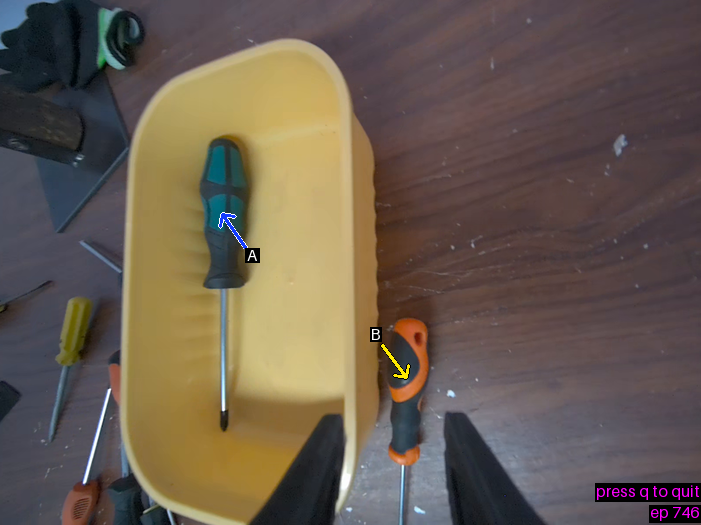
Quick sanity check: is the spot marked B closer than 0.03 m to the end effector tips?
No
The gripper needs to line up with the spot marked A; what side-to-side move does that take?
Approximately 0.120 m left.
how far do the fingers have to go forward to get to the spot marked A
I'd say 0.149 m.
